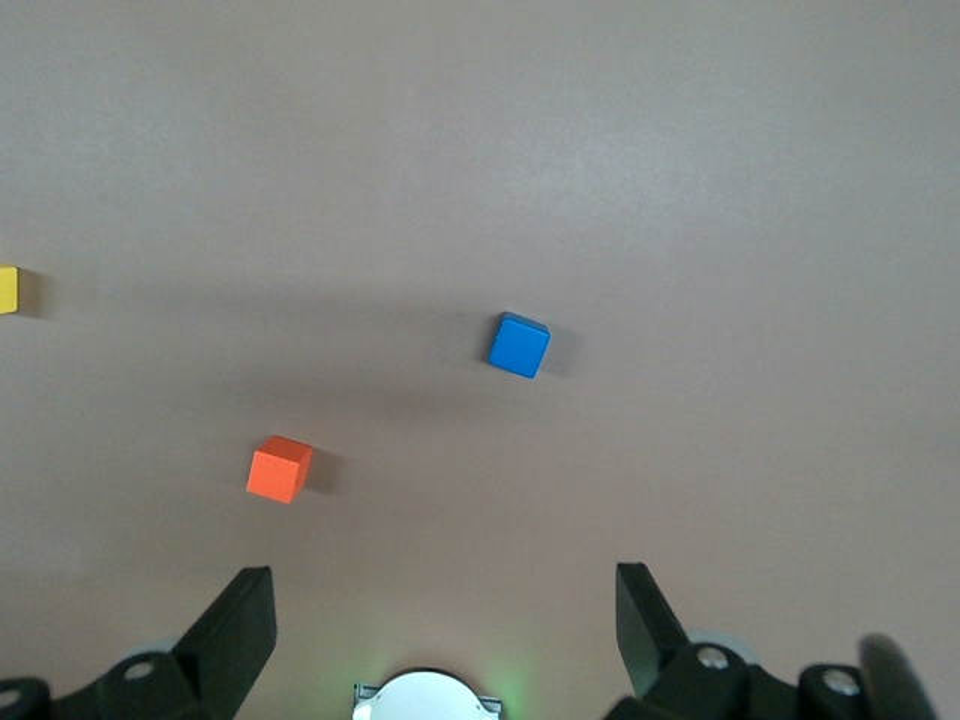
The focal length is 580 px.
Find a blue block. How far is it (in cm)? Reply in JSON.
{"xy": [519, 345], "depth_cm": 57.7}
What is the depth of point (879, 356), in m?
0.61
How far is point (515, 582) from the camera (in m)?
0.69
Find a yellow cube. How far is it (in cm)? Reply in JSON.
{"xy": [8, 288], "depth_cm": 61.6}
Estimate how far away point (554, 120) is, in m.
0.57
